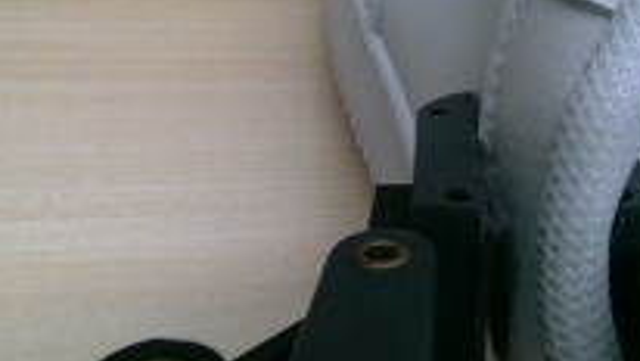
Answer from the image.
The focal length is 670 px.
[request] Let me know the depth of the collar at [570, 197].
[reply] 2.9 in
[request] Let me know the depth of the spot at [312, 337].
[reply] 2.5 in
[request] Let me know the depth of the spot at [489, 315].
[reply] 3.4 in
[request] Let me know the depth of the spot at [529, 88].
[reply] 3.2 in
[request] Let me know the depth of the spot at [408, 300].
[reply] 2.6 in
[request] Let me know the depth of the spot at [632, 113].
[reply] 2.8 in
